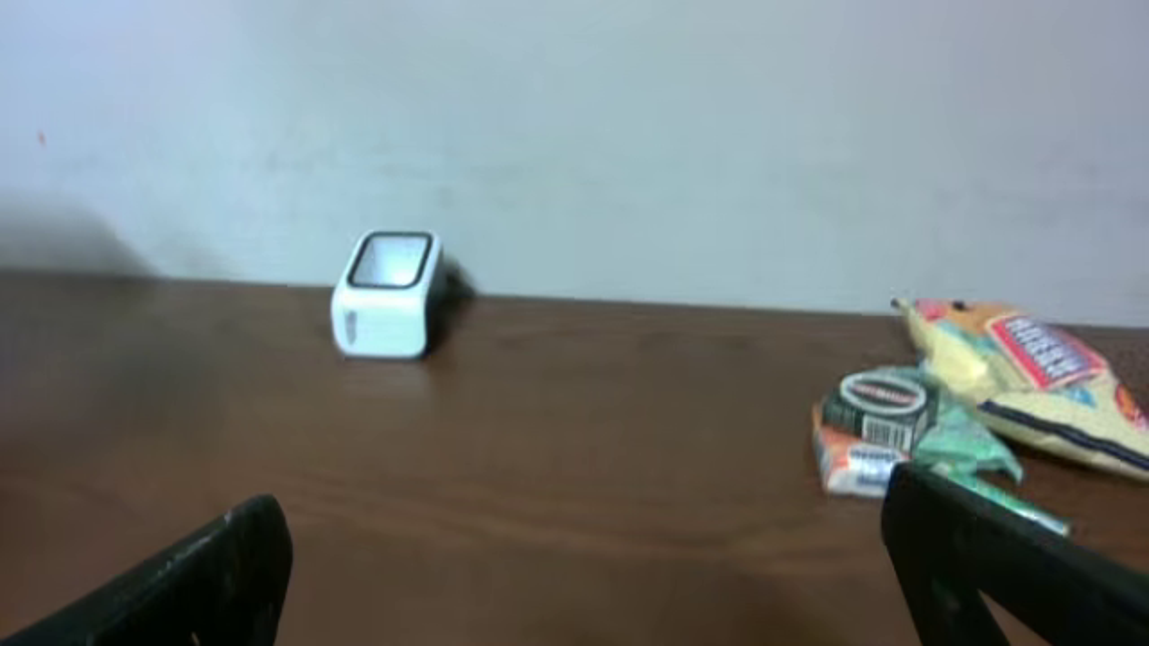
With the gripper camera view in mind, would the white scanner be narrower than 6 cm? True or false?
false
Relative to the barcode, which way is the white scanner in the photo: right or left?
left
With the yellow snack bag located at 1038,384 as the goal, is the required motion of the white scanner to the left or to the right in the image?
right
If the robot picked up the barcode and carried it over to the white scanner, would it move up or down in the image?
up
